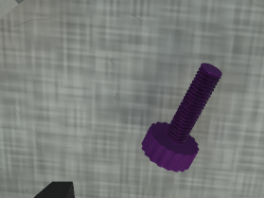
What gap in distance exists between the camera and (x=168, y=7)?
0.172 meters

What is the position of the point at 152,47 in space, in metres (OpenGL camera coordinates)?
(0.007, 0.018, -0.179)

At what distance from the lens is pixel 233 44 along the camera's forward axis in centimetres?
17.5

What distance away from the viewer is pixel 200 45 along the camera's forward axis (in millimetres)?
176

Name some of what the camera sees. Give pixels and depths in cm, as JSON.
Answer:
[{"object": "bolt", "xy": [174, 137], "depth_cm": 17.8}]

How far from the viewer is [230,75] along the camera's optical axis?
7.06 inches

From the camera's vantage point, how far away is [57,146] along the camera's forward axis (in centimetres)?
20.0

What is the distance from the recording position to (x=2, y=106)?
195mm

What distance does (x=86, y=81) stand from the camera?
0.187 meters

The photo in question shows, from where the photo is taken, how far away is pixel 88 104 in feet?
0.626
